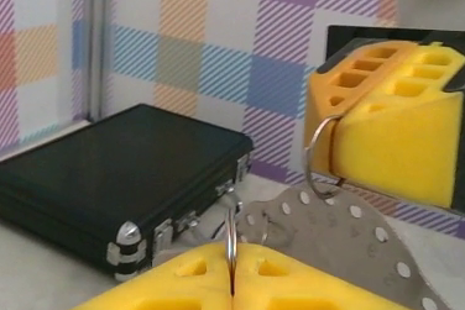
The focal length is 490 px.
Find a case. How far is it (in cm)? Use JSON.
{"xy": [111, 175], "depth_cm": 54.9}
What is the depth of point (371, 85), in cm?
15.0
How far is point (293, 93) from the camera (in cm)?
76.7
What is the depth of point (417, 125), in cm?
13.4
